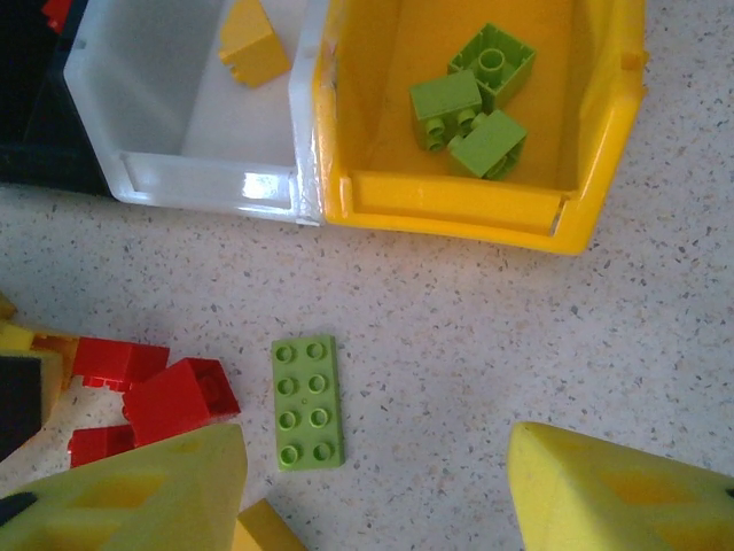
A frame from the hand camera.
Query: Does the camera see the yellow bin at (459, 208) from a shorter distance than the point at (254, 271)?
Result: yes
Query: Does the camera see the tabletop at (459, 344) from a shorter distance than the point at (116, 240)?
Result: yes
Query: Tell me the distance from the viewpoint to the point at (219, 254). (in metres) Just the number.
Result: 0.258
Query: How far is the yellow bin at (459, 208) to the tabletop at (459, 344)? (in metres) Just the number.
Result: 0.069
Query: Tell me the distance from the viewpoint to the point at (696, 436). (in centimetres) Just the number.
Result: 19.7
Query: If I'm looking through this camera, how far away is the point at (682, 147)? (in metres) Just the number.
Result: 0.225
